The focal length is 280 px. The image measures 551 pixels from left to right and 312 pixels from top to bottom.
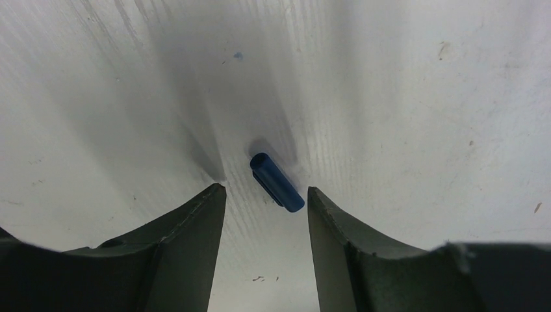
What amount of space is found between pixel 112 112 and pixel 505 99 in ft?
0.68

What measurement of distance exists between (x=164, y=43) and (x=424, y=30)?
0.11 m

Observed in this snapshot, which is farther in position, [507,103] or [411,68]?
[507,103]

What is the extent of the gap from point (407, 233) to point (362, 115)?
0.12m

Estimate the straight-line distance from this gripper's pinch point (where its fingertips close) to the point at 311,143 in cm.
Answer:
3.6

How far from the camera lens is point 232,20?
0.364 feet

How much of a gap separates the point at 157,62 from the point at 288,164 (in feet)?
0.27

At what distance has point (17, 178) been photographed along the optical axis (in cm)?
13.4

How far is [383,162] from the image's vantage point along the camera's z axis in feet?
0.56

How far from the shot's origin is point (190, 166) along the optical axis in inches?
5.78

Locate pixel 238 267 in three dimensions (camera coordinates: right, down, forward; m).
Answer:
(-0.026, 0.079, 0.205)

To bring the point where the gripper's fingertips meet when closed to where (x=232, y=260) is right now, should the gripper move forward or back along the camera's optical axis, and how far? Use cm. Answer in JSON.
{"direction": "forward", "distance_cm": 4.9}

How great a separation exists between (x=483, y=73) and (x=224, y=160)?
14.3cm

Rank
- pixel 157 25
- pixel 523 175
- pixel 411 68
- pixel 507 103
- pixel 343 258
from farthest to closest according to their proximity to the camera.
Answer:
pixel 523 175 > pixel 507 103 > pixel 411 68 > pixel 157 25 > pixel 343 258

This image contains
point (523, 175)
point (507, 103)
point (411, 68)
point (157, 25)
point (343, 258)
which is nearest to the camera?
point (343, 258)

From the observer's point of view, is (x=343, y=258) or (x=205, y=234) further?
(x=205, y=234)

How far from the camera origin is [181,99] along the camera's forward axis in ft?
0.41

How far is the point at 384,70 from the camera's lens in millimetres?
135

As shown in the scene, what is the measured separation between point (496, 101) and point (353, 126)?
0.09 metres

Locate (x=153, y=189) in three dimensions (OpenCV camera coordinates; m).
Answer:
(-0.065, 0.016, 0.151)

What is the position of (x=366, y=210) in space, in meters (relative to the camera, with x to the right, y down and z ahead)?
(0.063, 0.035, 0.192)

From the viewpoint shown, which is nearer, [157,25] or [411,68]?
[157,25]

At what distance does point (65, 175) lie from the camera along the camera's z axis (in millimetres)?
137

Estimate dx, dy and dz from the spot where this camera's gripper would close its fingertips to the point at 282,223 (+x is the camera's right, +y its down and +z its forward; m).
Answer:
(0.011, 0.025, 0.035)

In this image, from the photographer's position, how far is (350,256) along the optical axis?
0.06 meters

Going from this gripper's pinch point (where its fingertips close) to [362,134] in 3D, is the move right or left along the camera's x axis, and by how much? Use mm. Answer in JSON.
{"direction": "right", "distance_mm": 54}

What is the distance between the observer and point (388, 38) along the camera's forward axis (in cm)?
12.6
